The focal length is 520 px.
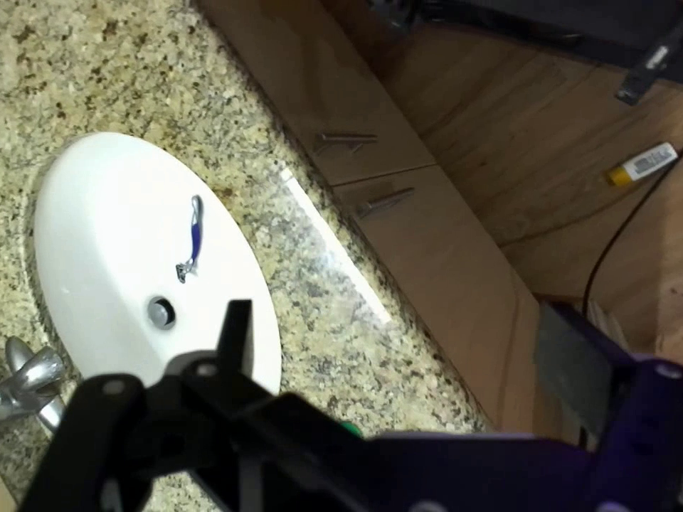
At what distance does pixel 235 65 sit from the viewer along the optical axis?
49.9cm

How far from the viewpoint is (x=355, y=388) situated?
0.510 metres

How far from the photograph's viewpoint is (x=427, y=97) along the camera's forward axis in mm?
1328

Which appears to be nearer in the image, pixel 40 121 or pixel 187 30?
pixel 187 30

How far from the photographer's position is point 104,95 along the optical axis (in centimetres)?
55.6

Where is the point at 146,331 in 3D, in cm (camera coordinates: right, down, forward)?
(-28.0, 10.9, 72.7)

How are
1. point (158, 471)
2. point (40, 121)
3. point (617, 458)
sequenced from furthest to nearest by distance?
point (40, 121), point (158, 471), point (617, 458)

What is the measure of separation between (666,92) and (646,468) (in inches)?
51.15

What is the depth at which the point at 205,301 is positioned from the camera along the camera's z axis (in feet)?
2.147

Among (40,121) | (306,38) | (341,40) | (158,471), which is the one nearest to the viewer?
(158,471)

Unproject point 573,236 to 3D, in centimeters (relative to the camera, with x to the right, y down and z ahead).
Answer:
(54.5, -4.6, 128.1)

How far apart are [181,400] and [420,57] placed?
1.334 metres

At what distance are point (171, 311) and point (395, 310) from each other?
14.06 inches

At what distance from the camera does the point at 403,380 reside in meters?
0.489

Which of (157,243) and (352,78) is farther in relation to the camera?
(352,78)

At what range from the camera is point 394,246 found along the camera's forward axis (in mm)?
560

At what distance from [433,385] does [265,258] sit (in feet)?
0.658

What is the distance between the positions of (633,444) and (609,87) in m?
1.287

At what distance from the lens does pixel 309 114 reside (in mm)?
597

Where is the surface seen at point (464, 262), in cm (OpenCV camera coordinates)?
(18.4, 1.0, 80.7)

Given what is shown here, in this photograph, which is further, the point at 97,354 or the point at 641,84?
the point at 97,354

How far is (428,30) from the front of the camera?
1297mm

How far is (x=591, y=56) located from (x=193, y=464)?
1271mm
